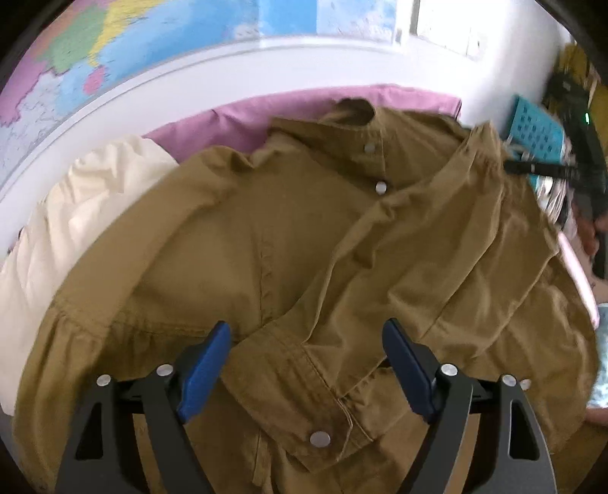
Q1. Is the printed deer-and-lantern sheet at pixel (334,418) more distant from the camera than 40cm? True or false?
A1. I don't see any printed deer-and-lantern sheet in this image.

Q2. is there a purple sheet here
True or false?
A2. true

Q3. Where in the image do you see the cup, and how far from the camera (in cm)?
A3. I'd need a view that shows the cup, and this one doesn't.

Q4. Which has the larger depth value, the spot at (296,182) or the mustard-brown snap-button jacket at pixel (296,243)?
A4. the spot at (296,182)

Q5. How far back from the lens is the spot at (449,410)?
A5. ~4.8cm

